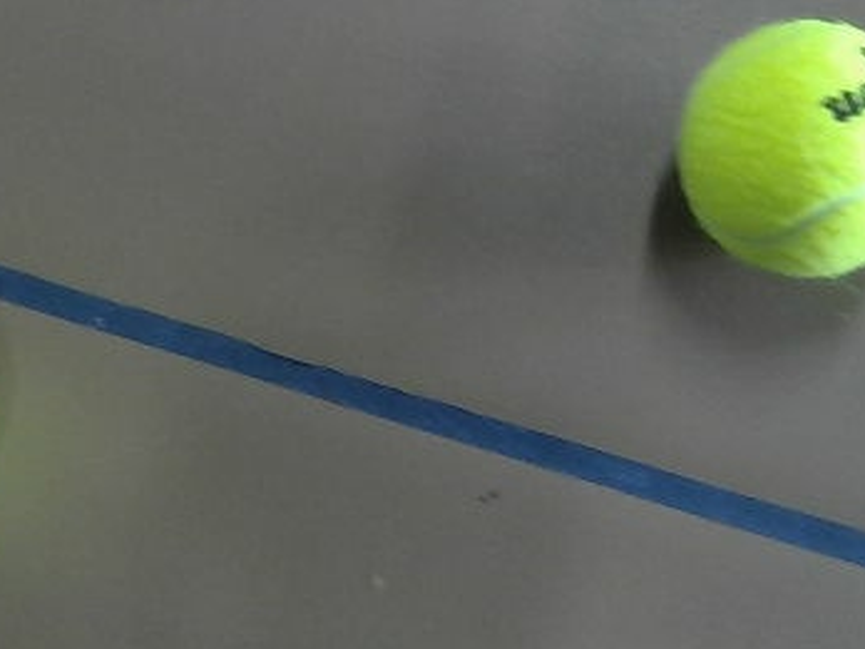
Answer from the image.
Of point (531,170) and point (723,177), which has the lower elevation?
point (531,170)
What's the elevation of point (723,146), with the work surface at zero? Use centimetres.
5.3 centimeters
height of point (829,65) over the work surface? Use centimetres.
6.2 centimeters
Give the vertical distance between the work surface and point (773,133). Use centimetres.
6.1 centimeters
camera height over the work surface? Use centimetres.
34.6 centimeters
